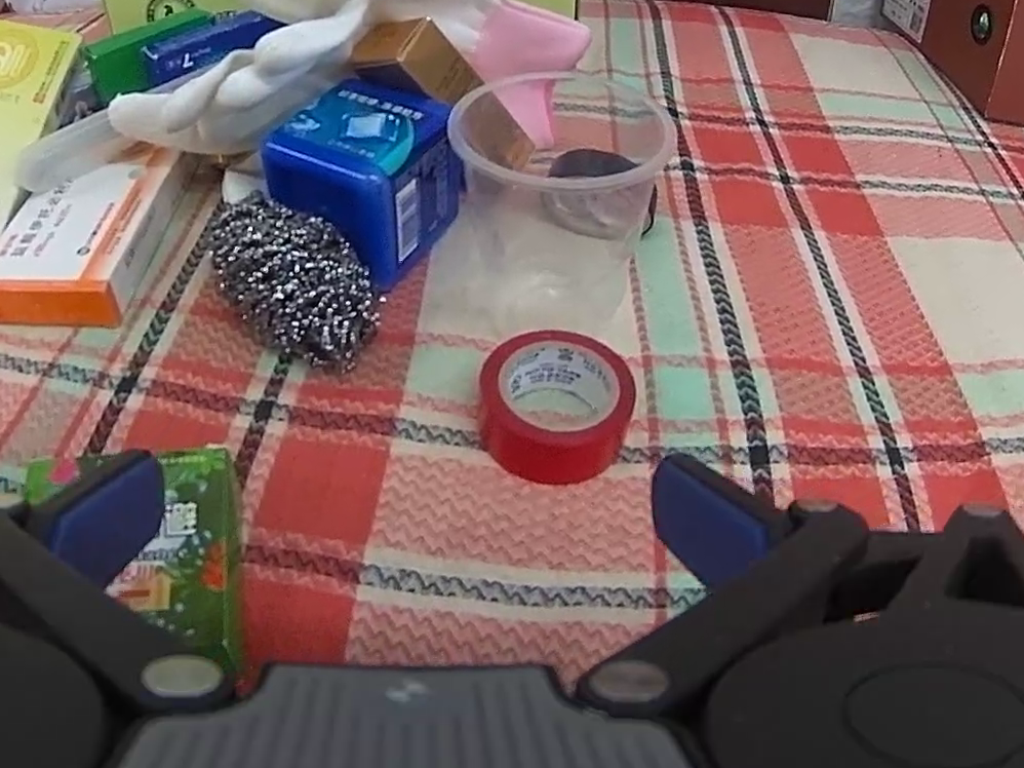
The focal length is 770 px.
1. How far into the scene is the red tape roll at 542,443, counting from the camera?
That's 204 mm.
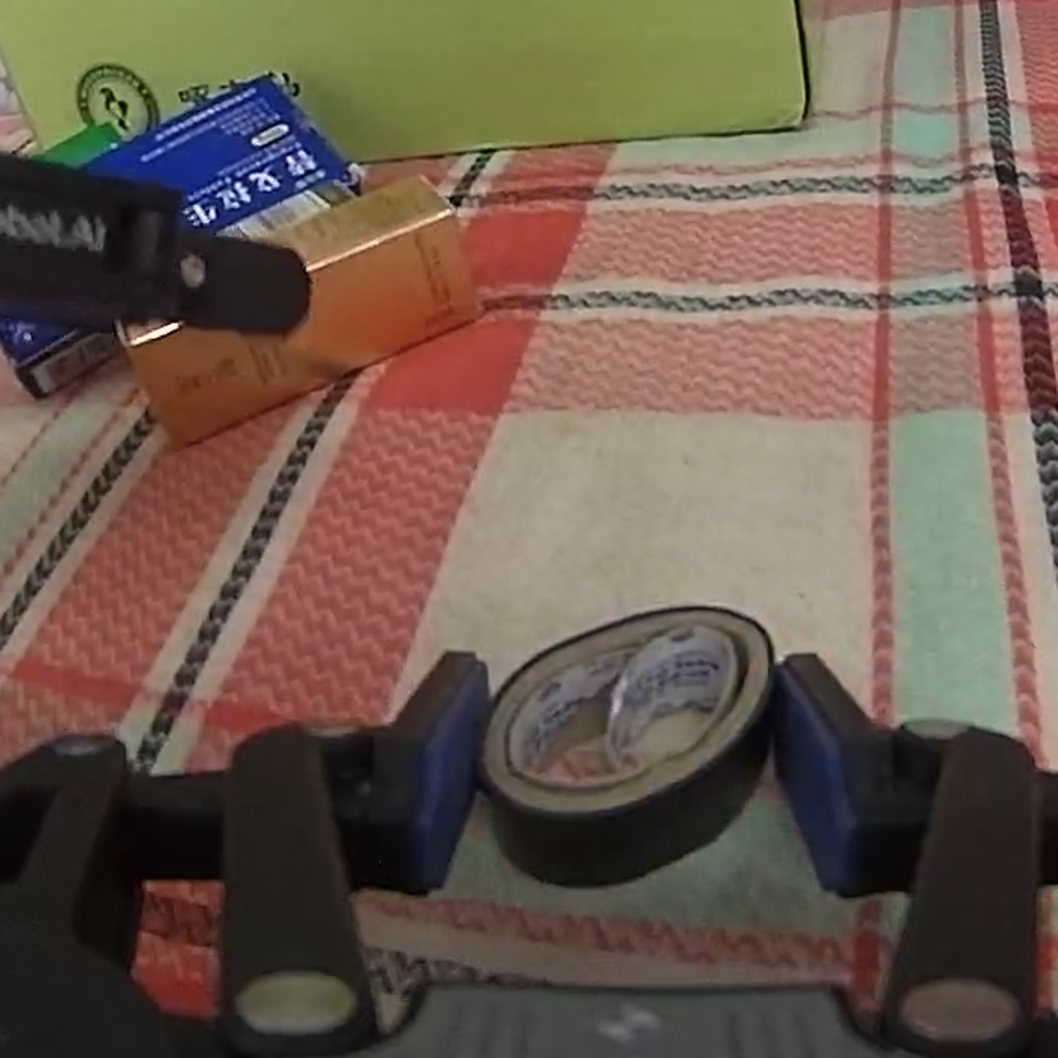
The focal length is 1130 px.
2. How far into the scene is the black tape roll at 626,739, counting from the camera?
That's 129 mm.
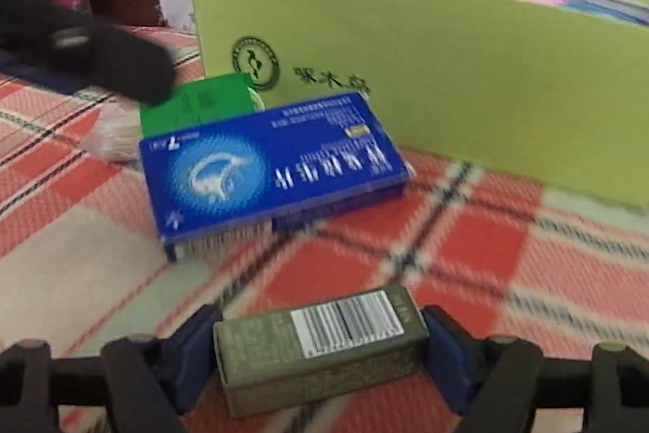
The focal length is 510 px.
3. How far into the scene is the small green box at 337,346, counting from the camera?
That's 121 mm.
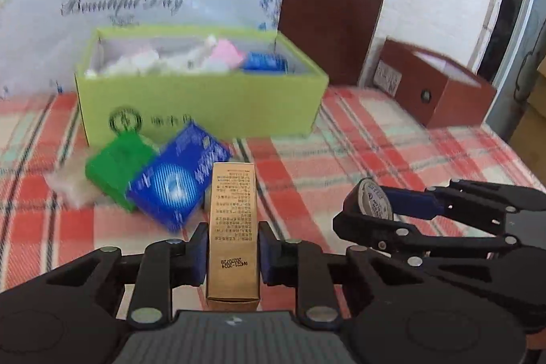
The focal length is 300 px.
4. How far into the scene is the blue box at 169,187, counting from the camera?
That's 248 mm.
